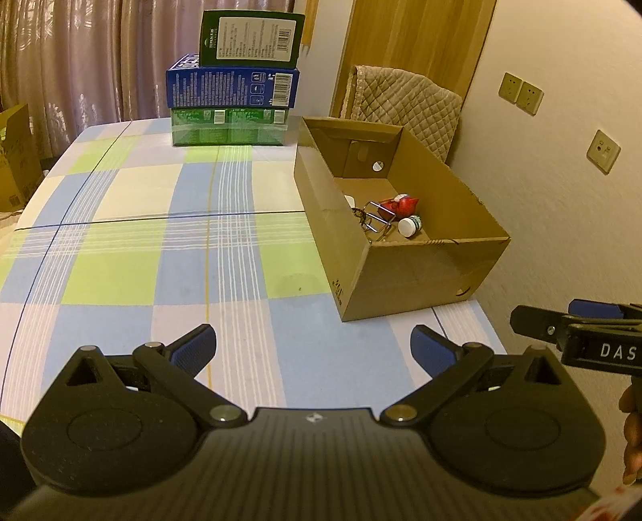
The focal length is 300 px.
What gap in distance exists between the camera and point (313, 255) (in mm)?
439

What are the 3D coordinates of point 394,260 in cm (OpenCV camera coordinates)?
(8.1, 0.5, 29.5)

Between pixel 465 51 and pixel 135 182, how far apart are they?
3.465 feet

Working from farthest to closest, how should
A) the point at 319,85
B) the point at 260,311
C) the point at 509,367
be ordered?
1. the point at 319,85
2. the point at 260,311
3. the point at 509,367

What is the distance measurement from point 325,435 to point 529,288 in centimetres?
97.0

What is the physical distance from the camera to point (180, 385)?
0.224 feet

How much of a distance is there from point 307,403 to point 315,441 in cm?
26.0

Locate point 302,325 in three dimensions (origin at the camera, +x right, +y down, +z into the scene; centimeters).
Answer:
(-1.4, 8.4, 35.1)

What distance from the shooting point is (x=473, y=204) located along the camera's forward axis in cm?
39.1

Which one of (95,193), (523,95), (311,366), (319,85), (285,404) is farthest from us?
(319,85)

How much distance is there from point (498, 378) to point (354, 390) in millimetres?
249

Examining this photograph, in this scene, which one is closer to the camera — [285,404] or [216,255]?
[285,404]

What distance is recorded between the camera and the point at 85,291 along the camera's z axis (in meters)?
0.32

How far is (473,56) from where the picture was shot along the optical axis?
76.6 cm

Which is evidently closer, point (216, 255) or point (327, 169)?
point (327, 169)

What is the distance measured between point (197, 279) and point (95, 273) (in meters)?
0.16

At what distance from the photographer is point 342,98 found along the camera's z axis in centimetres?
81.1

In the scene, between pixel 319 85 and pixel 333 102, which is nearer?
pixel 333 102

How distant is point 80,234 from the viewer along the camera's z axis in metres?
0.39

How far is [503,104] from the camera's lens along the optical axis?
2.439ft

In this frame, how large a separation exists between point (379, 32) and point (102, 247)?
86.2 centimetres

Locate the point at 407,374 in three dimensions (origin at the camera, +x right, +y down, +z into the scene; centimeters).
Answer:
(11.0, 14.1, 32.2)

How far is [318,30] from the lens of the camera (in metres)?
0.86
